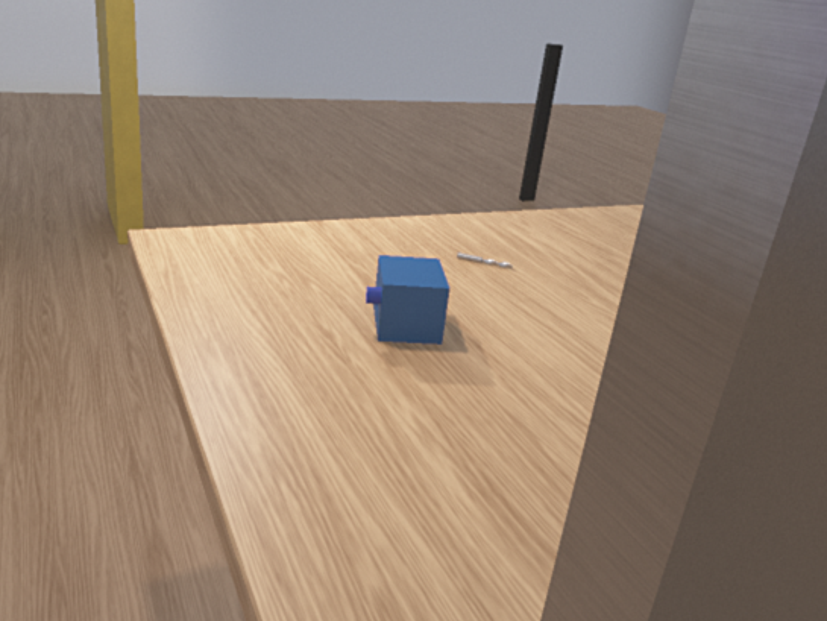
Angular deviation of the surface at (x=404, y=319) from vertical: 0 deg
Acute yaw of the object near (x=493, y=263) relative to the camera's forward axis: 77 deg
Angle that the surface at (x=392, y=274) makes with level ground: 0 deg
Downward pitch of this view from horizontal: 25 deg
